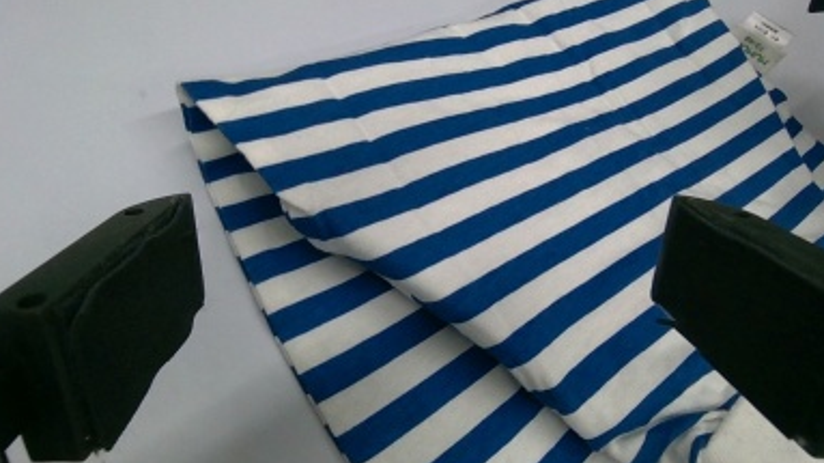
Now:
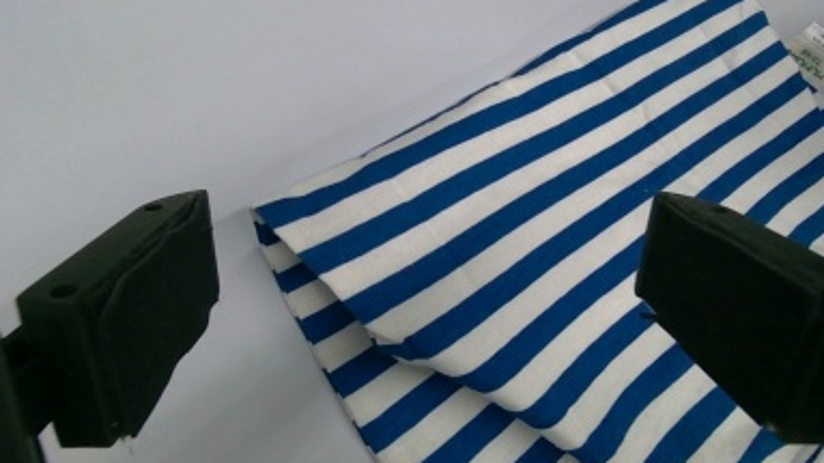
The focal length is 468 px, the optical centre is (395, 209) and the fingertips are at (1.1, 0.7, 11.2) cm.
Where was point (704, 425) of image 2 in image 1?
[639, 340]
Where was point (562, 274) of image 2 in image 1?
[496, 187]
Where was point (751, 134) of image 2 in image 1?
[695, 98]
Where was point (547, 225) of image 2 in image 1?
[483, 143]
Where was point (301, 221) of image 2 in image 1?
[226, 98]
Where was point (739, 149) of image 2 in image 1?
[683, 110]
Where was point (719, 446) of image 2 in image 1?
[653, 360]
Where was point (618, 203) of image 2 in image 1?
[559, 137]
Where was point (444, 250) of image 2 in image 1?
[371, 144]
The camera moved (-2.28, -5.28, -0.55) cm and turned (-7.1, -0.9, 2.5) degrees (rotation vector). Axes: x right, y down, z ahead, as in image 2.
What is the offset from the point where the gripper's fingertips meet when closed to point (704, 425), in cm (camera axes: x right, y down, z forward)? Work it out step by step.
In image 1: (639, 340)
Lens distortion: small
With the camera's turn undone = (639, 340) rotated by (7.1, 0.9, -2.5) degrees = (646, 269)
Shift in y = 269 - 425 = -156 px
Pixels from centre = 269 - 209 = 60 px
Depth = (focal length * move down - pixels from centre * move ahead) / shift = (468 * (-5.28) - 60 * (-0.55)) / (-156) = (-2471.04 - (-33)) / (-156) = -2438.04 / (-156) = 15.6 cm
Right of the camera = (x - centre x) * depth / focal length = (704 - 395) * 15.6 / 468 = 10.3 cm
Down from the camera = (y - centre y) * depth / focal length = (425 - 209) * 15.6 / 468 = 7.2 cm
Offset = (right, down, depth) - fingertips = (10.3, 7.2, 15.6) - (1.1, 0.7, 11.2) = (9.2, 6.5, 4.4) cm
Between the fingers? no
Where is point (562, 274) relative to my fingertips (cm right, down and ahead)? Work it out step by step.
In image 1: (496, 187)
Lens distortion: small
With the camera's turn undone = (496, 187) rotated by (7.1, 0.9, -2.5) degrees = (503, 123)
Shift in y = 123 - 274 = -151 px
Pixels from centre = 123 - 209 = -86 px
Depth = (focal length * move down - pixels from centre * move ahead) / shift = (468 * (-5.28) - (-86) * (-0.55)) / (-151) = (-2471.04 - 47.3) / (-151) = -2518.34 / (-151) = 16.7 cm
Right of the camera = (x - centre x) * depth / focal length = (562 - 395) * 16.7 / 468 = 6.0 cm
Down from the camera = (y - centre y) * depth / focal length = (274 - 209) * 16.7 / 468 = 2.3 cm
Offset = (right, down, depth) - fingertips = (6.0, 2.3, 16.7) - (1.1, 0.7, 11.2) = (4.9, 1.6, 5.5) cm
Between the fingers? no
